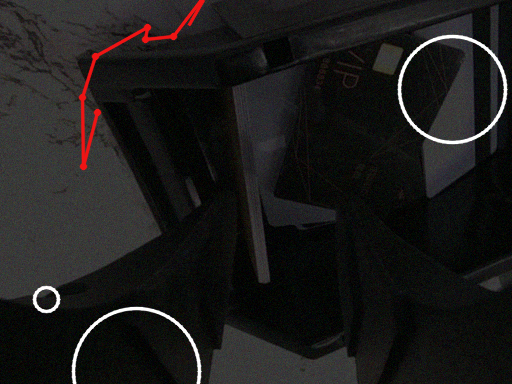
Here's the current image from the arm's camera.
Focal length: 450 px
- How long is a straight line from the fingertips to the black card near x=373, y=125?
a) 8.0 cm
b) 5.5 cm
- b) 5.5 cm
